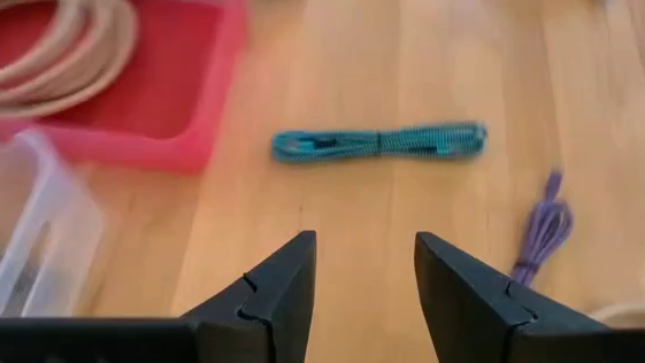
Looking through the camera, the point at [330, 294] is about ten inches away.
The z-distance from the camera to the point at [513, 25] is fourteen inches.
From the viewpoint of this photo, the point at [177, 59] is twelve inches away.
